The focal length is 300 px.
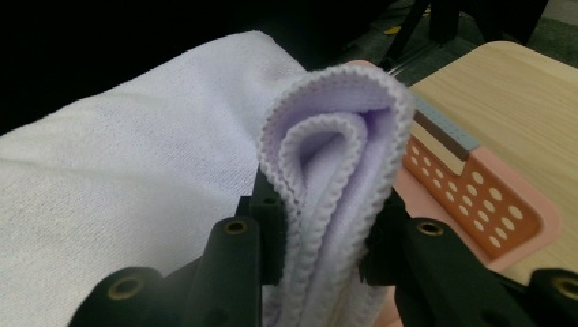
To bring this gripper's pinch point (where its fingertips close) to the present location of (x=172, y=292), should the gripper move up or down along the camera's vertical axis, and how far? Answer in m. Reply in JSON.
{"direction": "down", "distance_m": 0.019}

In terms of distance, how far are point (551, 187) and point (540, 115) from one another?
0.268 ft

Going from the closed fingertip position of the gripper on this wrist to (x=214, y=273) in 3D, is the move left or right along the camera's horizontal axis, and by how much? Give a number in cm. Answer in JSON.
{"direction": "left", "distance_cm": 2.3}

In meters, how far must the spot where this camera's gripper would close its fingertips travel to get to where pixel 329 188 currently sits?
0.032

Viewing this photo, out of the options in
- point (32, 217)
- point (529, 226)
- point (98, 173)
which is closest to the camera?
point (32, 217)

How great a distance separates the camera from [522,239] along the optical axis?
0.185m

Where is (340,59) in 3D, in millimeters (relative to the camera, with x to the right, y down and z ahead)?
(252, -507, 1444)

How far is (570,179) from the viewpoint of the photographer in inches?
9.66

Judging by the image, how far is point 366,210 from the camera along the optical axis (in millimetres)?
76

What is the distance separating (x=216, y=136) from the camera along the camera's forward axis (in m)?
0.165

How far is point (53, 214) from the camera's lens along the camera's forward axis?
5.02 inches

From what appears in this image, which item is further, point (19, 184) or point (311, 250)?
point (19, 184)

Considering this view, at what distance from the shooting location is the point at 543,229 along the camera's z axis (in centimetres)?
16.0

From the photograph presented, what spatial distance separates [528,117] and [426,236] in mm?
306

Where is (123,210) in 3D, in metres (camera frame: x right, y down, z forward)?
(-0.075, 0.021, 0.133)

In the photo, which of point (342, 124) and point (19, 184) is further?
point (19, 184)

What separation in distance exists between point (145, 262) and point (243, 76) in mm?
111

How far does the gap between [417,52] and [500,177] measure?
1.320 metres

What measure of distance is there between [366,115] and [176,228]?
0.325ft

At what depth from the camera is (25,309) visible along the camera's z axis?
0.107 metres

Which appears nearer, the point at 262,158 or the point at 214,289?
the point at 214,289

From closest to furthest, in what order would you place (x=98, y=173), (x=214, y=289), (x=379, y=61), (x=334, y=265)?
(x=214, y=289), (x=334, y=265), (x=98, y=173), (x=379, y=61)

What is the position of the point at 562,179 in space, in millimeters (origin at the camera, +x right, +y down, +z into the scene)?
(230, 14, 247)

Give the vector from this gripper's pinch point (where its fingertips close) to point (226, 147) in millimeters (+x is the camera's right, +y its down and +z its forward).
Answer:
(-42, -15, 50)

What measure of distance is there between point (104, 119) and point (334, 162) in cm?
14.6

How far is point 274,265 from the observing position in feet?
0.261

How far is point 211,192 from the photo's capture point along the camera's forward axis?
6.00 inches
